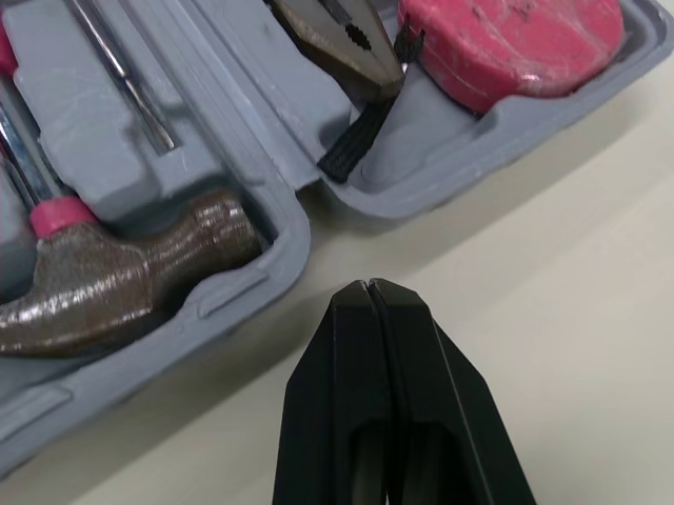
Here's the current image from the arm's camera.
Prompt: From where this photo was taken, how far away is the pink tape measure @ x=515, y=37 in centimeters? Roughly is fine. Reply in plain English.
Response: I'd say 11cm.

Prompt: From where this photo was taken, how far away is the grey tool case @ x=282, y=239 in centimeters? Roughly is fine. Reply in plain English.
Response: I'd say 9cm.

Prompt: From where this photo was taken, how far away is the hammer @ x=117, y=286 in centimeters? Roughly is fine. Reply in plain English.
Response: I'd say 9cm.

Prompt: From where this photo was taken, how far away is point x=357, y=365 in centimeters? Roughly is fine. Reply in plain English.
Response: I'd say 7cm.

Prompt: From where this photo was taken, how far away is the pliers @ x=334, y=41 in centimeters? Roughly is fine. Reply in plain English.
Response: I'd say 11cm.

Prompt: From where this photo was taken, how far away is point x=26, y=197 in centimeters? Roughly is fine. Reply in plain English.
Response: I'd say 9cm.

Prompt: Not the pixel distance, the real one: how far is the grey tool case @ x=282, y=239 from the pink tape measure @ x=515, y=37 in centimeters? Roughly is fine. Reply in plain English.
Response: roughly 9cm

